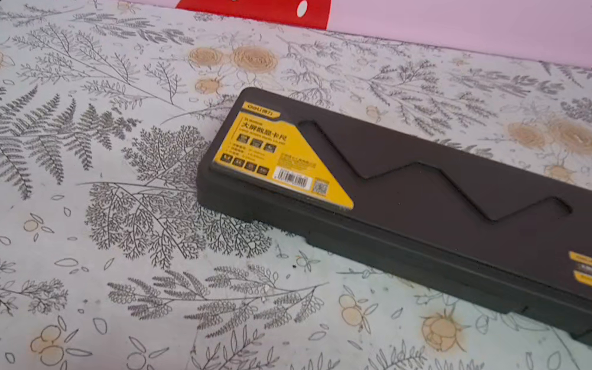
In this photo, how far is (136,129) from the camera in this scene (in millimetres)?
260

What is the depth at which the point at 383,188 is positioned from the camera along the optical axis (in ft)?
0.759

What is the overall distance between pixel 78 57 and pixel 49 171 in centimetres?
12.0

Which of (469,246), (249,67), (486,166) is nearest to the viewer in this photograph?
(469,246)

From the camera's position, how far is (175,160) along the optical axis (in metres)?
0.247

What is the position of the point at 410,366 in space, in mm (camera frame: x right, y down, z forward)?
(53, 81, 192)

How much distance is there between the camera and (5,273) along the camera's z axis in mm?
175

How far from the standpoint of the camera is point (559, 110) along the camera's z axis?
37.7 cm

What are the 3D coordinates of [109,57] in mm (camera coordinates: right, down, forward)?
(-153, -96, 308)

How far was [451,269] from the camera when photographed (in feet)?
0.689

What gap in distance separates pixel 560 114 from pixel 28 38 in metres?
0.444

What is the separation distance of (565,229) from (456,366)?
0.097 m

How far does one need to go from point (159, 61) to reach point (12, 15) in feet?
0.462

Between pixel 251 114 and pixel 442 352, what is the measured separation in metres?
0.161

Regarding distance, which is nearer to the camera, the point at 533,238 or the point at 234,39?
the point at 533,238

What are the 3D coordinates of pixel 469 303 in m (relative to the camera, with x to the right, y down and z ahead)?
(0.090, 0.060, 0.223)

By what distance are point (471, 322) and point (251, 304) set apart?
0.375 ft

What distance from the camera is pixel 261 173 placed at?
0.218 m

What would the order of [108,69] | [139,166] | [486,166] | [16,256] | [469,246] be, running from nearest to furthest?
[16,256], [469,246], [139,166], [486,166], [108,69]

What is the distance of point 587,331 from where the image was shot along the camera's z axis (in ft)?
0.700

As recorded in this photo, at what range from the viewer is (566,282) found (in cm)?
21.2

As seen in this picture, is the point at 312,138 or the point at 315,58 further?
the point at 315,58

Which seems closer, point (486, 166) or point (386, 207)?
point (386, 207)
